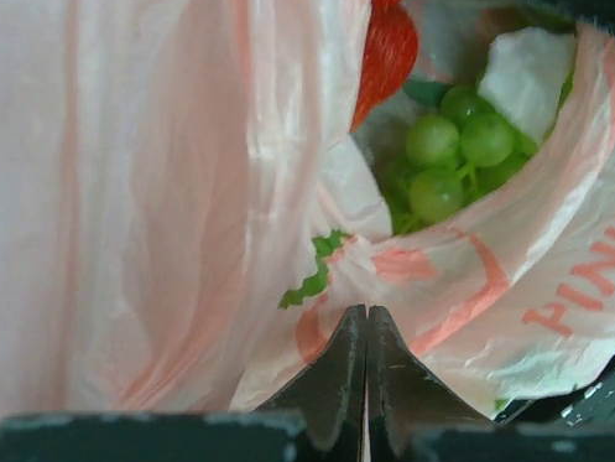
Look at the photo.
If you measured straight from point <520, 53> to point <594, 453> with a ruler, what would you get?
16.2 centimeters
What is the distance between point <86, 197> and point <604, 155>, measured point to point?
15.5 centimeters
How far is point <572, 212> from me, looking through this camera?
15.2 centimeters
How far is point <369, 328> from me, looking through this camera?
12.5 centimeters
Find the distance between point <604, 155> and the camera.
15.1 centimeters
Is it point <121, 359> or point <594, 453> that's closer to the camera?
point <594, 453>
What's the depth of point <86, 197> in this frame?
16.9 centimeters
